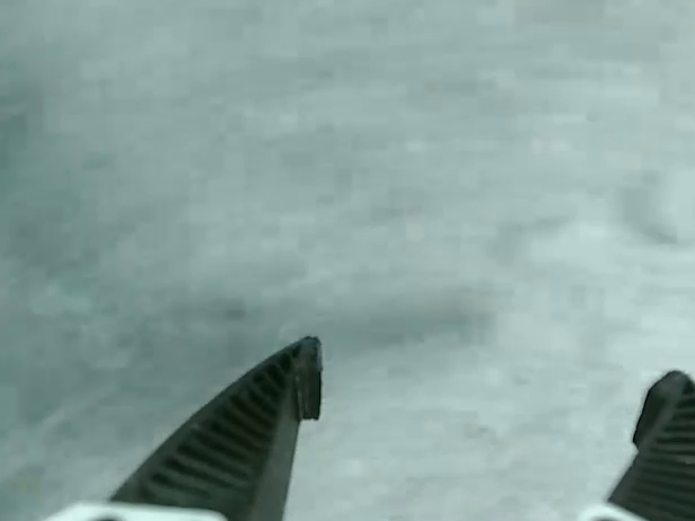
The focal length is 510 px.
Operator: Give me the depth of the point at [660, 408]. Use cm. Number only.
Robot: 10
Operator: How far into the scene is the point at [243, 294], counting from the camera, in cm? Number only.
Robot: 15
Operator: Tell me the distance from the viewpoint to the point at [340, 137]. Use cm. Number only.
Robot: 14
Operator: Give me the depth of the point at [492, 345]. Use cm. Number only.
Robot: 15
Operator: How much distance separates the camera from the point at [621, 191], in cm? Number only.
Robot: 14
